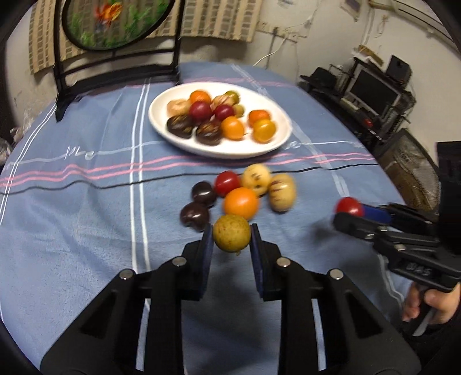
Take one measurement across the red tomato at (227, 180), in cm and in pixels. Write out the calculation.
Real size ≈ 3.3 cm
Edge pixels: (214, 189), (238, 175)
Size in pixels = √((238 - 214)² + (189 - 175)²) = 28 px
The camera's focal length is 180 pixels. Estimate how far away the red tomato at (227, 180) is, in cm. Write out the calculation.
Distance = focal length · real size / size in pixels = 180 · 3.3 / 28 = 21.2 cm
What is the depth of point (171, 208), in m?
0.19
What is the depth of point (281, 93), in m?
0.45
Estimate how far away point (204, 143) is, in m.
0.26
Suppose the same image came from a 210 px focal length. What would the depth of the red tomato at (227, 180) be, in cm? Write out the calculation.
Distance = focal length · real size / size in pixels = 210 · 3.3 / 28 = 24.8 cm
